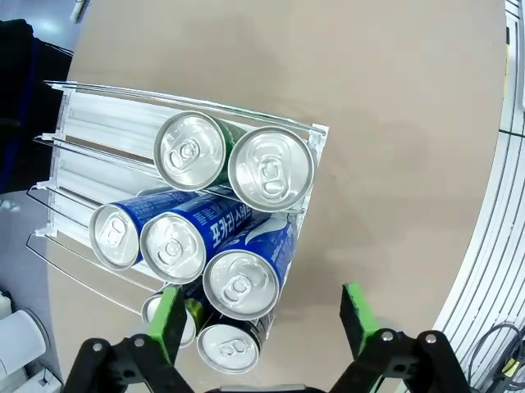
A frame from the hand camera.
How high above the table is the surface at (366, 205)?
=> 0.0 cm
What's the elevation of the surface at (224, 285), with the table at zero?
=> 14.3 cm
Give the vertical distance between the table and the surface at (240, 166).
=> 14.2 cm
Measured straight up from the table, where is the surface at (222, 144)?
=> 13.9 cm
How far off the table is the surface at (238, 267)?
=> 14.2 cm
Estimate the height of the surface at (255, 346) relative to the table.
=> 12.3 cm
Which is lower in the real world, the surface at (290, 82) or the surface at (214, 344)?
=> the surface at (290, 82)
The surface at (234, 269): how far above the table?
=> 14.3 cm
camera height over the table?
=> 31.6 cm
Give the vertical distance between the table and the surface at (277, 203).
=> 14.1 cm
